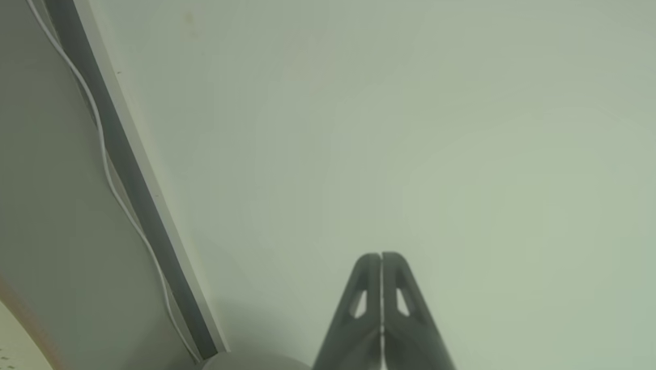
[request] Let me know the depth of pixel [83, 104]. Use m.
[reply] 0.727 m
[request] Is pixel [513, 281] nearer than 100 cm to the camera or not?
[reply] Yes
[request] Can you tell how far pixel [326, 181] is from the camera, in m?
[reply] 0.722 m
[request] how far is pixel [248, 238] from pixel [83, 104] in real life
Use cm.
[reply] 34.9 cm
